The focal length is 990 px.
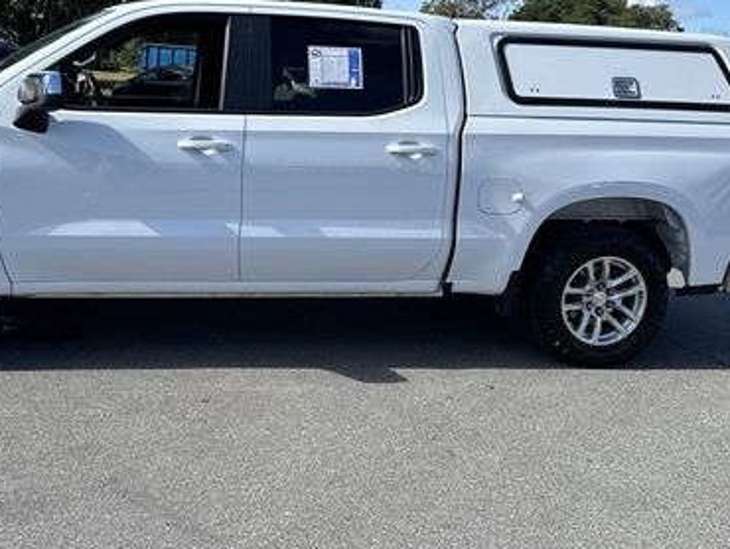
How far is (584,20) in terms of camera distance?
7129 cm

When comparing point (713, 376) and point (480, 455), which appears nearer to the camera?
point (480, 455)

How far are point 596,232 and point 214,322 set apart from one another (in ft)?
7.76

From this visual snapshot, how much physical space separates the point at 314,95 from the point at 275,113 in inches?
9.9

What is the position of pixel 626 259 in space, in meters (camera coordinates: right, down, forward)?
(1.47, -0.09, 5.75)

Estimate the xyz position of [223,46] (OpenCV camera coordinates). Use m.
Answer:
(-0.74, -1.20, 5.10)

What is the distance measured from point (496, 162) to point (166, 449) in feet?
7.76

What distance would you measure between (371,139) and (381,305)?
206 cm

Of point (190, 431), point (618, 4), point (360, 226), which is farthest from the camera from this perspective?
point (618, 4)

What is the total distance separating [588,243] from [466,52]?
4.16ft

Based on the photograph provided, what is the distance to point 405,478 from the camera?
13.6 feet

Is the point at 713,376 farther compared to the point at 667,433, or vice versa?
the point at 713,376

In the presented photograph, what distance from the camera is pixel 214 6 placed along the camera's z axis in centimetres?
512

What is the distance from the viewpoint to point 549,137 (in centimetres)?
544

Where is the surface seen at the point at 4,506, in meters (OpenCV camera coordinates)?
(-1.34, 0.86, 3.61)

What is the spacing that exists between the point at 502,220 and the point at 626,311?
96 cm

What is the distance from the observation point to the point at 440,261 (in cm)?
546

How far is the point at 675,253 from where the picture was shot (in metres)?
5.91

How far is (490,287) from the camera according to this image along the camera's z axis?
18.3 ft

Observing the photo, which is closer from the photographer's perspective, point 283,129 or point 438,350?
point 283,129

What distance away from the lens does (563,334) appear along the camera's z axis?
5.70m

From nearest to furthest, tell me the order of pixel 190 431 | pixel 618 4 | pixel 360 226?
pixel 190 431 < pixel 360 226 < pixel 618 4

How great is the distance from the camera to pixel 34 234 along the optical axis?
485 centimetres
